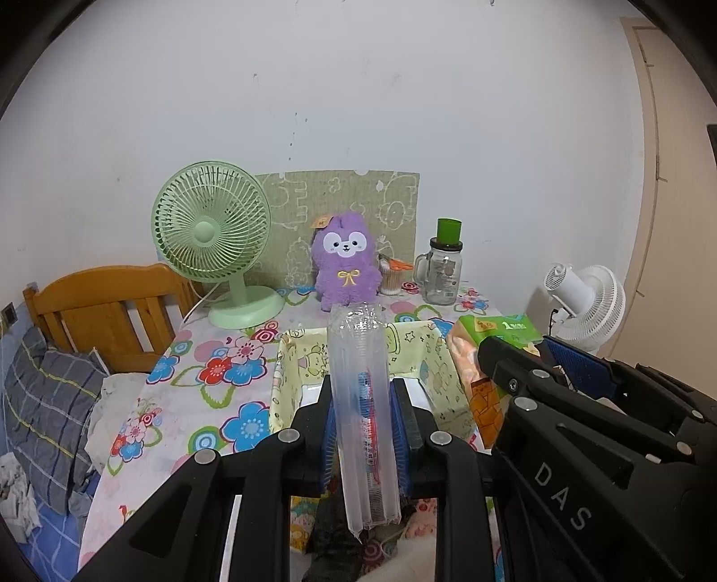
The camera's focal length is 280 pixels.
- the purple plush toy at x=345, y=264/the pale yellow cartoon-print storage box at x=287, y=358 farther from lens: The purple plush toy.
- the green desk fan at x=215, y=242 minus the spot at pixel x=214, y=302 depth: -176 mm.
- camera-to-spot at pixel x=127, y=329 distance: 628 mm.
